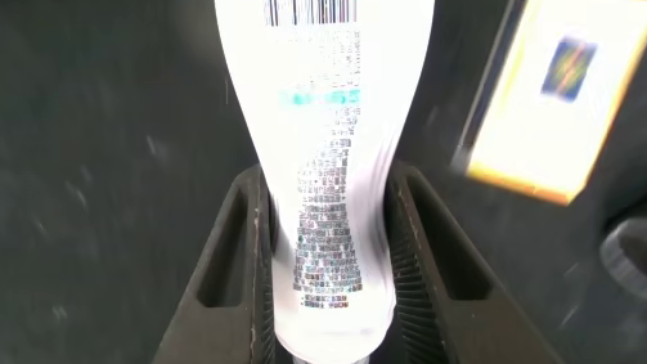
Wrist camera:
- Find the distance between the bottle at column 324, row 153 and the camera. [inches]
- 3.9 inches
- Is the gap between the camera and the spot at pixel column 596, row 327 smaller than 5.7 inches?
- No
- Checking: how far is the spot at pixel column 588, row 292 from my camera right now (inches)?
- 9.8 inches
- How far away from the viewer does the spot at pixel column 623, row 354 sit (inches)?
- 10.2 inches
